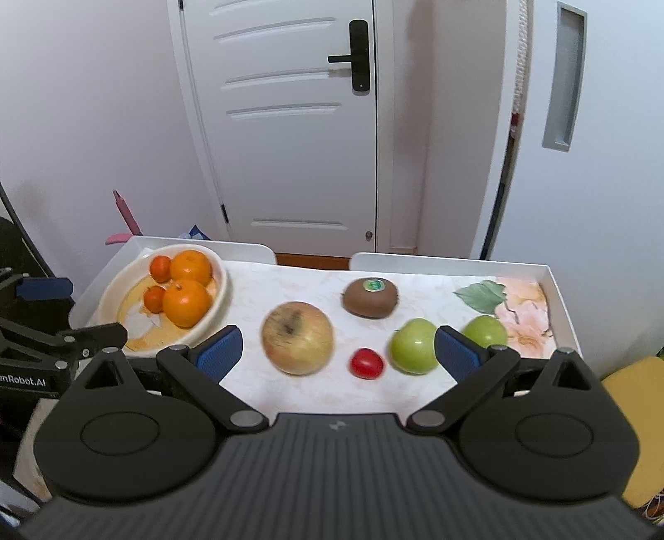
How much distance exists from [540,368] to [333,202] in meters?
1.32

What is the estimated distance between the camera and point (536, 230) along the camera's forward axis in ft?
1.30

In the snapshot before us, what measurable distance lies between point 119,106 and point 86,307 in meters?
0.82

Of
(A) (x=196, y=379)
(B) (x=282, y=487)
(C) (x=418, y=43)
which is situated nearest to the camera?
(B) (x=282, y=487)

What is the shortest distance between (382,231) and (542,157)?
1.09m

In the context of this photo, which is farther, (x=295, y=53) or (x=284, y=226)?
(x=284, y=226)

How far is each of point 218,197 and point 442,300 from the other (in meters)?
1.34

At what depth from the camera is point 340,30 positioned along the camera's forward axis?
87.8 centimetres

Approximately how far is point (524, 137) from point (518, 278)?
185mm

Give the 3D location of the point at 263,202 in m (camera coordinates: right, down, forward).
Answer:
(-0.345, -0.250, 1.425)

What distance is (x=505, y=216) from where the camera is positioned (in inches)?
15.47

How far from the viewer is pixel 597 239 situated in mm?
380

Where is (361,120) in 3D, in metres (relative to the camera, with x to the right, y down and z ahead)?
(0.094, -0.513, 1.096)

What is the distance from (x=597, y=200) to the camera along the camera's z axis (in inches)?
13.35

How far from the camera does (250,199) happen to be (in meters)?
1.43

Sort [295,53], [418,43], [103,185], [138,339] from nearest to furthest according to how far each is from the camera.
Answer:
[138,339], [103,185], [418,43], [295,53]

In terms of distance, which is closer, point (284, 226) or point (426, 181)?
point (426, 181)

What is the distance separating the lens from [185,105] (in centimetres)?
112.3

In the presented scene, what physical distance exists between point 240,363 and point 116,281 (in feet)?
0.80

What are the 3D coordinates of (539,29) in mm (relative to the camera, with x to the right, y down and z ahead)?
(232, -259, 221)

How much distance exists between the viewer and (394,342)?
0.28m

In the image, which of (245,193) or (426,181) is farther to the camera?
(245,193)

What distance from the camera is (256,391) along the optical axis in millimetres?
286
